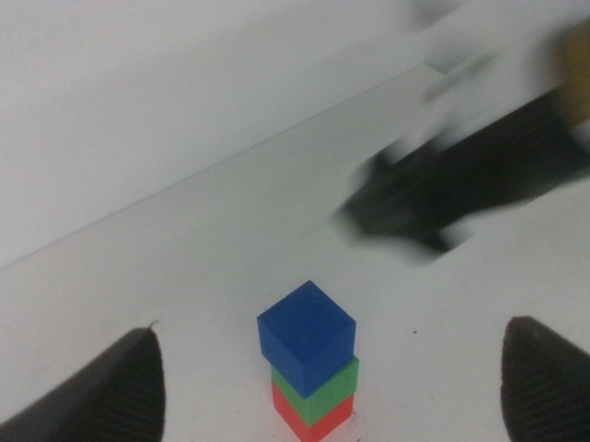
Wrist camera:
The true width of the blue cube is 71 mm.
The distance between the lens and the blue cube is 398 mm.
